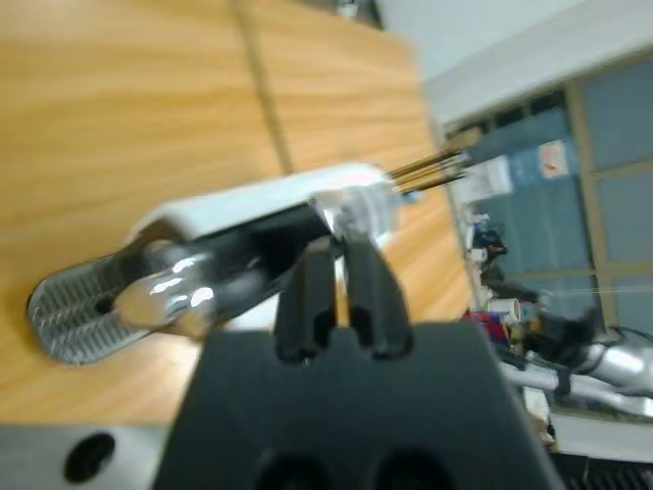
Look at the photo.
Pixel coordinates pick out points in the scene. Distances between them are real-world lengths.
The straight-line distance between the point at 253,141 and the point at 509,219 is 2.97 m.
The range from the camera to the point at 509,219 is 2.81 m.
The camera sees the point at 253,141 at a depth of 0.42 m.
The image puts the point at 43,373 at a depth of 0.26 m.
